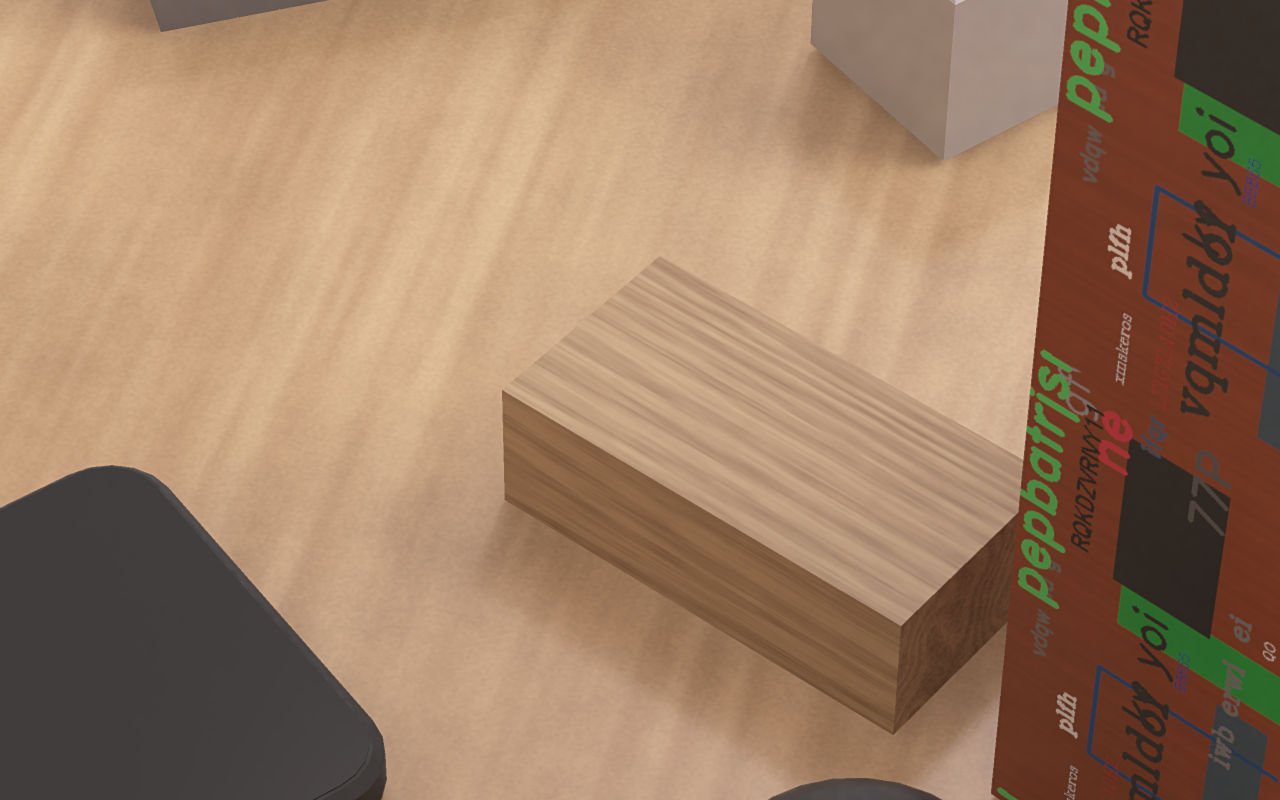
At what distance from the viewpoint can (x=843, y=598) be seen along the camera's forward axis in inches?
22.21

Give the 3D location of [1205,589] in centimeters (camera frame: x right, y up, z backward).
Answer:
(6.6, -2.2, -51.1)

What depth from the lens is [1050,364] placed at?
50.8 cm

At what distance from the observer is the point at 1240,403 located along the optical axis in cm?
48.8

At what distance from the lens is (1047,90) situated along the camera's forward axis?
2.154 ft

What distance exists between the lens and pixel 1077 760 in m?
0.549

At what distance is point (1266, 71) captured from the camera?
45.6 centimetres

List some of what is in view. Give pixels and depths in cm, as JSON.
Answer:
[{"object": "block", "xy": [769, 490], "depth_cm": 57.6}]

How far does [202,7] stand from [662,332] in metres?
0.115

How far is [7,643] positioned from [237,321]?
0.242ft

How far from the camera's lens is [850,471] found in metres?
0.578

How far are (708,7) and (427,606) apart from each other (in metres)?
0.131

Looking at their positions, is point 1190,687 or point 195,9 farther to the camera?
point 195,9

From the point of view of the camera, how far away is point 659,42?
0.672 metres

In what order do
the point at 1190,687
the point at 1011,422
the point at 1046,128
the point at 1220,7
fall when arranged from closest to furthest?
the point at 1220,7 < the point at 1190,687 < the point at 1011,422 < the point at 1046,128

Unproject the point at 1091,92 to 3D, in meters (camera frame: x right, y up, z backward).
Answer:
(0.049, 0.034, -0.477)

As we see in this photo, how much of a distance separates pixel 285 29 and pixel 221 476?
0.312 feet

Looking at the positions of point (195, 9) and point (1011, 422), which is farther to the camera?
point (195, 9)
